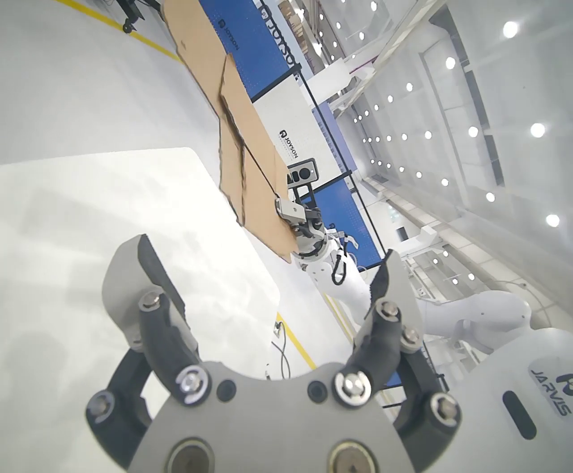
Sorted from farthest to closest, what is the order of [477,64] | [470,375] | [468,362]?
1. [468,362]
2. [477,64]
3. [470,375]

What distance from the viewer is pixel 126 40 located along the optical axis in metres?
1.635

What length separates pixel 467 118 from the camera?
4.053 metres

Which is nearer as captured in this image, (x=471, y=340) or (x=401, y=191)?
(x=471, y=340)

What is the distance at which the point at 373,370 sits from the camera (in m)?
0.062

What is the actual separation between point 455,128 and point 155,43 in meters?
5.727

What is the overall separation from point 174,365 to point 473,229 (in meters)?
6.792

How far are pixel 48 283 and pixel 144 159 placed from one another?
0.316 m

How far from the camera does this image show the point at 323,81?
4.568m

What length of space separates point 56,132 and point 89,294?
112.0 cm

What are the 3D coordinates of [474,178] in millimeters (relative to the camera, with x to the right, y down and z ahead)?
(4533, -1408, 4569)

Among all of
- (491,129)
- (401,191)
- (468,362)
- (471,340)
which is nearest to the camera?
(471,340)

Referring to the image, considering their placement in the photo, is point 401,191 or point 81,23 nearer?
point 81,23

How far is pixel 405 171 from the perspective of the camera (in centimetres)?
678.4

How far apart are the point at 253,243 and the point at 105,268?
1.880 metres

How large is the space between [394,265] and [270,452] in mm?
92

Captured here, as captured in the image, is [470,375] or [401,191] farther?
[401,191]

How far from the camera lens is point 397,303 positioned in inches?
3.46

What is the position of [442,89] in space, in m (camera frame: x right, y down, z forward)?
(3.585, -3.209, 4.260)

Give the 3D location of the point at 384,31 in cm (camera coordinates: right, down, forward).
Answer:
(247.6, -466.0, 441.6)

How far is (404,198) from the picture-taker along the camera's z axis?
6537 millimetres

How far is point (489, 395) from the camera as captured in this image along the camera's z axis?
0.990 ft

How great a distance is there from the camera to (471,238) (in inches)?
191.26
